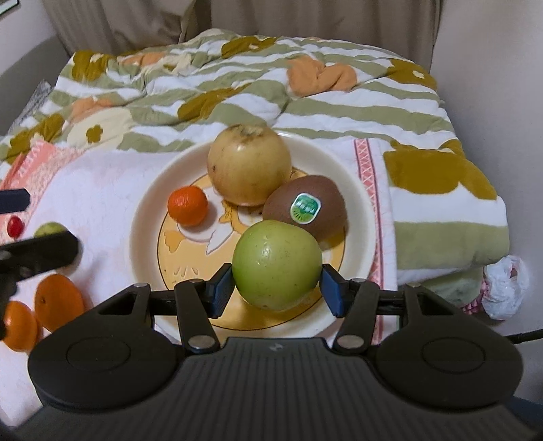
I need to know: is the green apple at (277, 265) nearer the camera than the yellow apple at (249, 165) is? True or false? -> true
Need depth of the cream plate at (149, 217) from the camera. Answer in centimeters. No need to be exact. -> 21 centimetres
camera to the small mandarin at (187, 206) distance pls
Answer in centimeters. No need to be exact. -> 20 centimetres
Distance of the green sticker at (305, 207) from the lens in centimeters? No need to be exact. -> 17 centimetres
